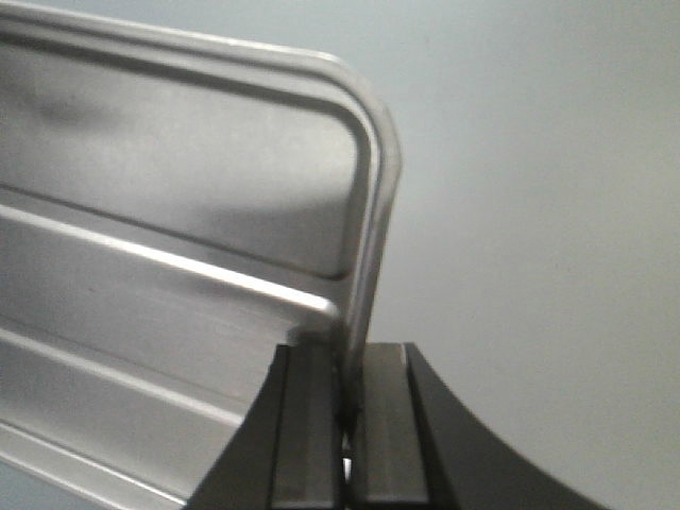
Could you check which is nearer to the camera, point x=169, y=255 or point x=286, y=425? Point x=286, y=425.
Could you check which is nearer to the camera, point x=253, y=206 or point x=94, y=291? Point x=253, y=206.
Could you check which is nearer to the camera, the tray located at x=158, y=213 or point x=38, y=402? The tray located at x=158, y=213.
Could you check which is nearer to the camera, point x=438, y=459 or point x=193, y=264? Point x=438, y=459.
